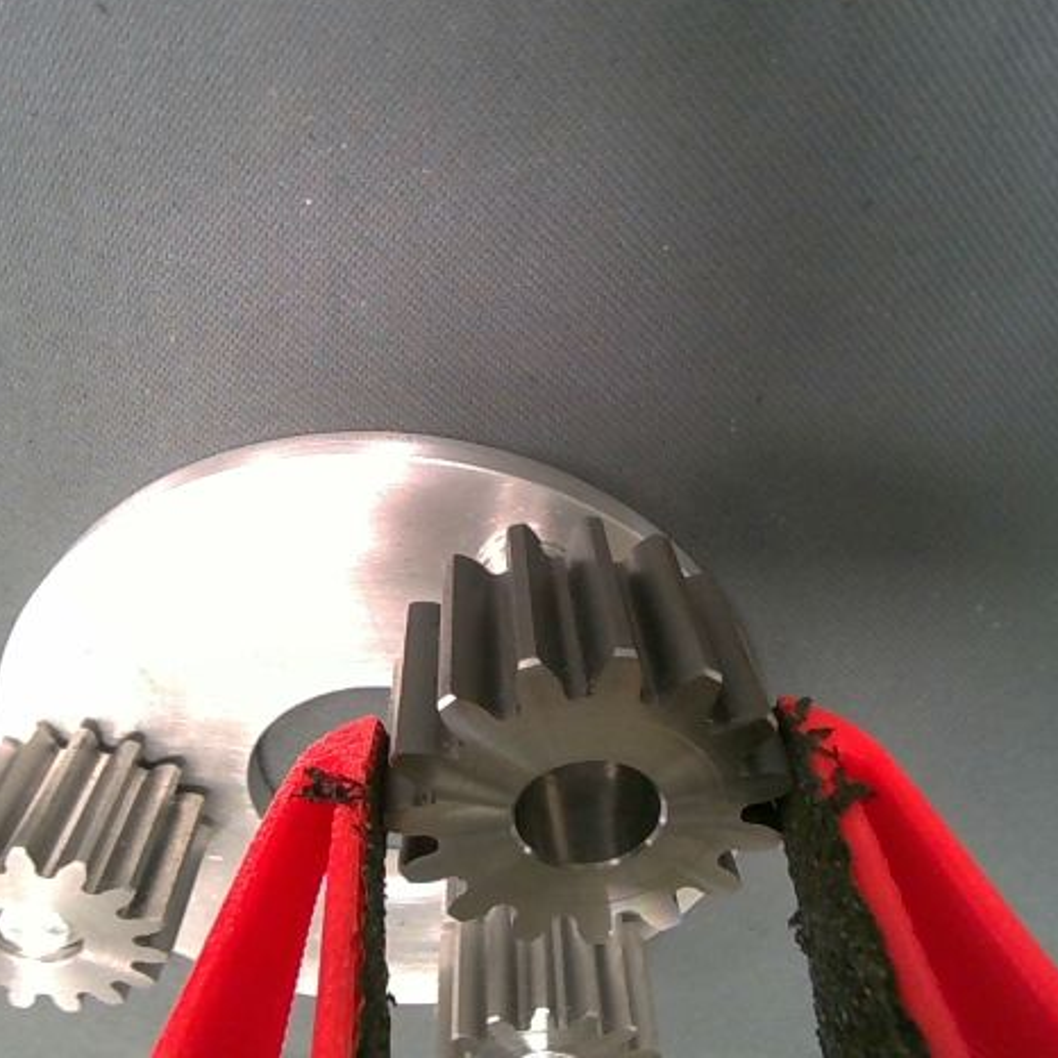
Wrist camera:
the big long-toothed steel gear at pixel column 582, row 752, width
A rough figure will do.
approx. 37 millimetres
